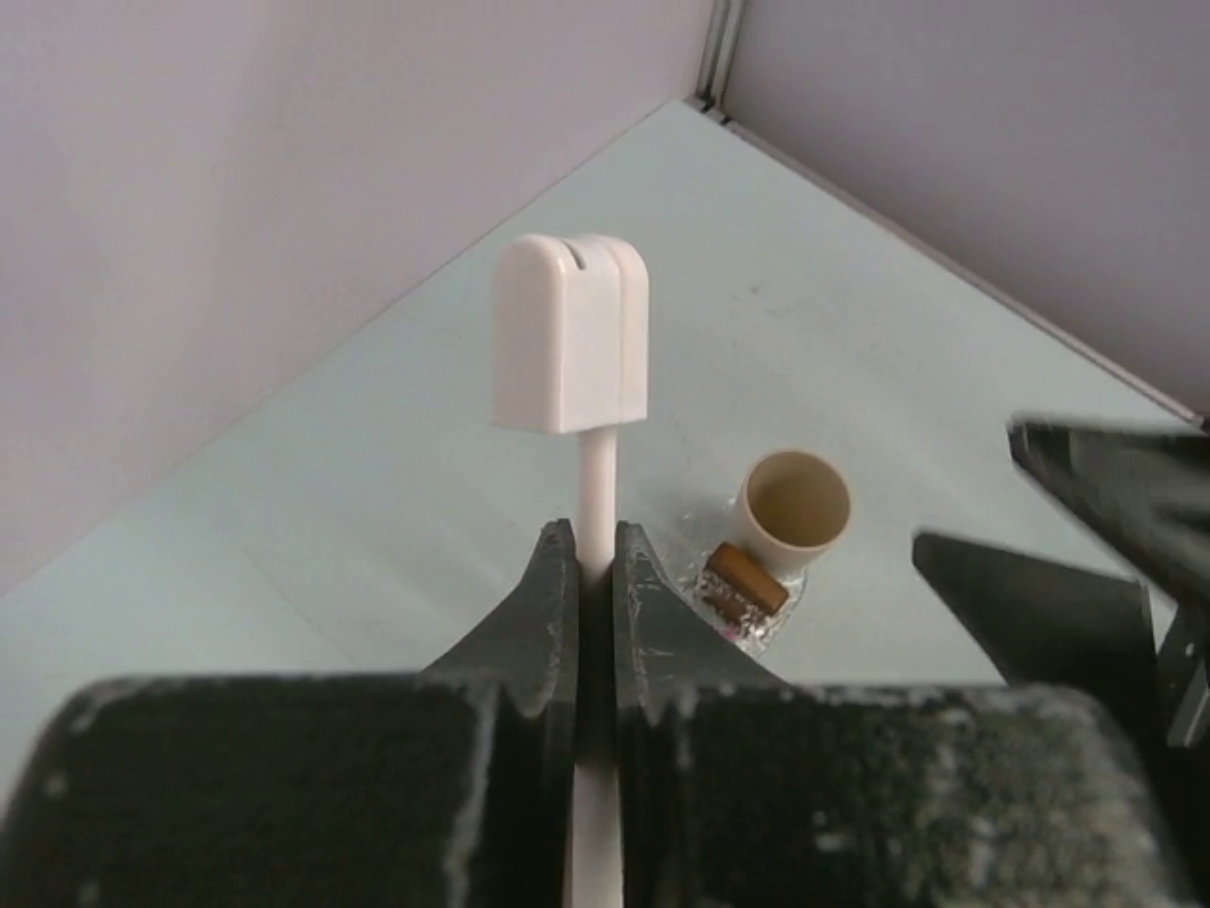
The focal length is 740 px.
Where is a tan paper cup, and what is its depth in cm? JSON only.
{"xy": [791, 506], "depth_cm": 55.3}
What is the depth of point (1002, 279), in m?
0.81
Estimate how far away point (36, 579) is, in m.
0.55
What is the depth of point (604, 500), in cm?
12.3
